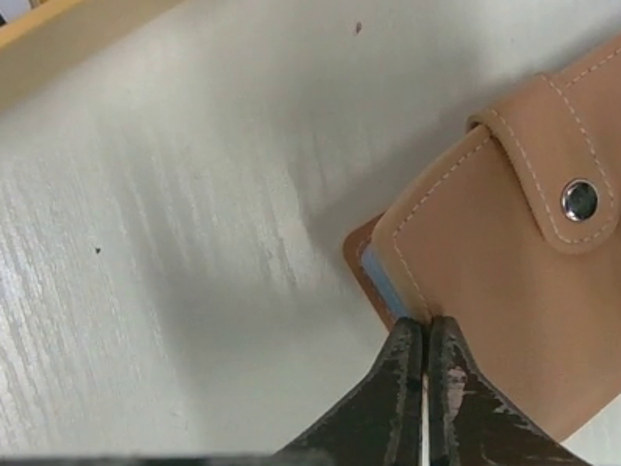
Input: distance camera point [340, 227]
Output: 157 mm
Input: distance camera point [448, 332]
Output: 127 mm
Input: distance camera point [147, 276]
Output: 150 mm
